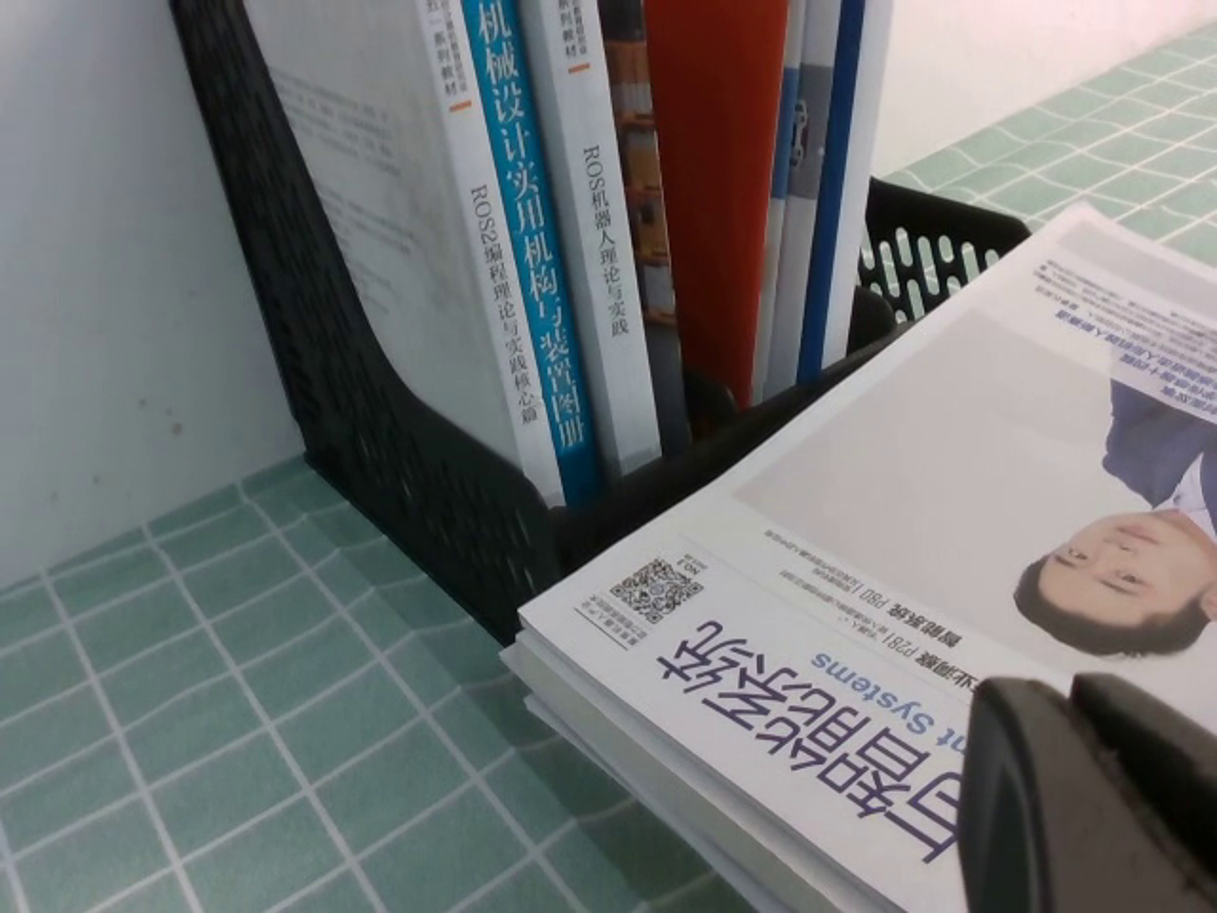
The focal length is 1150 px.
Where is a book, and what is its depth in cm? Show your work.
Position in the image: (563, 42)
Opposite edges: (561, 240), (629, 228)
Size in the image = √((629 − 561)² + (240 − 228)²) = 69 px
Actual size ≈ 2.1 cm
Depth = focal length × actual size ÷ size in the image = 1150 × 2.1 ÷ 69 = 35.0 cm
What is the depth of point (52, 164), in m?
0.478
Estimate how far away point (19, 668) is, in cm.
50.1
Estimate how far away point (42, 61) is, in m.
0.457
